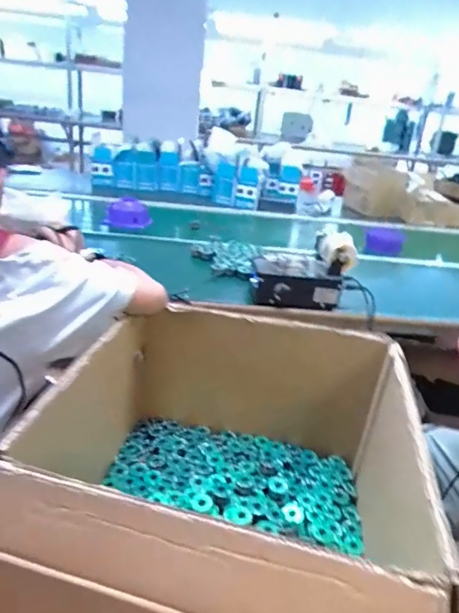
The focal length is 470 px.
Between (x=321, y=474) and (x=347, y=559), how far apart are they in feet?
1.476

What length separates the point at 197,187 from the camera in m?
1.884

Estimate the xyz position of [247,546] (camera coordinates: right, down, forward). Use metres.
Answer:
(0.016, 0.219, 0.430)

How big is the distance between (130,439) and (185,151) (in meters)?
1.360

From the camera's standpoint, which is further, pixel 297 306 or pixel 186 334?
pixel 297 306

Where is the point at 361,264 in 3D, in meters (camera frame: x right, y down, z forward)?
(0.390, -0.123, 1.395)

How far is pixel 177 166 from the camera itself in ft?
6.445

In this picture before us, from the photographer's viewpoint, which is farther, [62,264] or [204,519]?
[62,264]

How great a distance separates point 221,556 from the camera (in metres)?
0.429

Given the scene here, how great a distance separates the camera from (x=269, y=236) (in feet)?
5.859

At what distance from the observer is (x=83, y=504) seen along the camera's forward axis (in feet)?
1.461

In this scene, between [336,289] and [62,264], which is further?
[336,289]

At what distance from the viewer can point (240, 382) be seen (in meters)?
0.921

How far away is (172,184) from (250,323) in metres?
1.261

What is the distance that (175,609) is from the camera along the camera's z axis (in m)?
0.425

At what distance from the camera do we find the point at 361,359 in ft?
2.819

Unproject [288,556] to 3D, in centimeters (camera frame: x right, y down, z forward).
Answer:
(5.3, 22.5, 42.5)

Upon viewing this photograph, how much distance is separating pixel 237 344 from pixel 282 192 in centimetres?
118.7

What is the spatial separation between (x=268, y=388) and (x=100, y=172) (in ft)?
4.387

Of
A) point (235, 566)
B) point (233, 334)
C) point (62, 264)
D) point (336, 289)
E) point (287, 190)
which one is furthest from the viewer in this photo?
point (287, 190)

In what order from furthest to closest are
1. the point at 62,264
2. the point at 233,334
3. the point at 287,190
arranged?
the point at 287,190, the point at 233,334, the point at 62,264

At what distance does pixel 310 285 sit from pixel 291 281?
0.048 metres

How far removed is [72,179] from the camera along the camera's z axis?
195.0 centimetres
